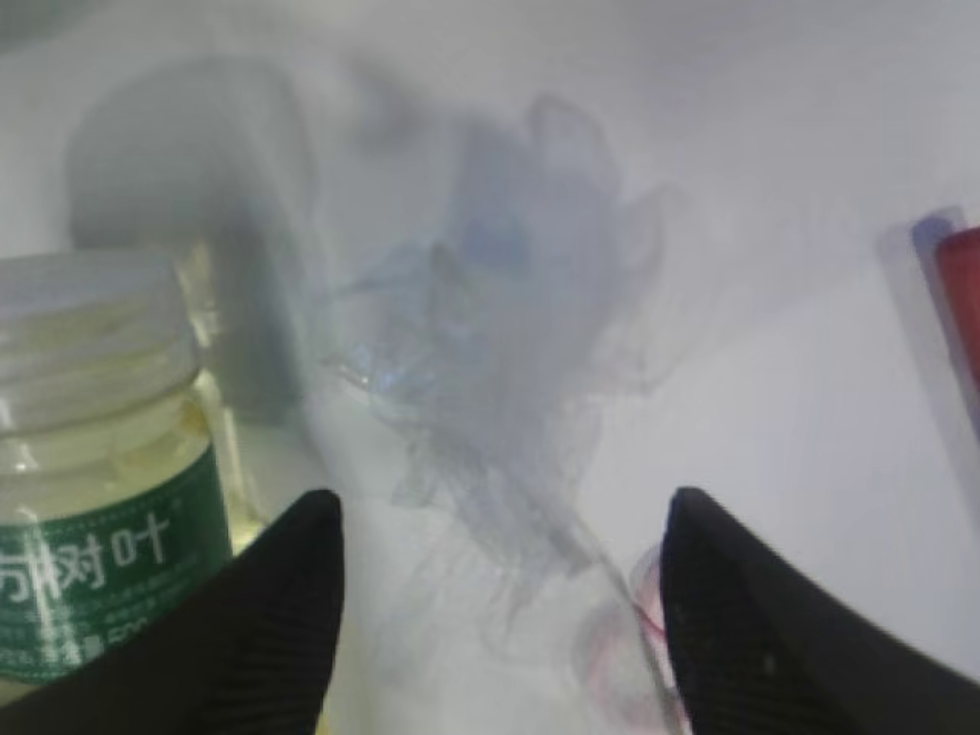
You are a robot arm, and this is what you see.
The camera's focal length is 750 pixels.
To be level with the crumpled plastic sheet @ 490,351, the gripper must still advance 1.8 inches.
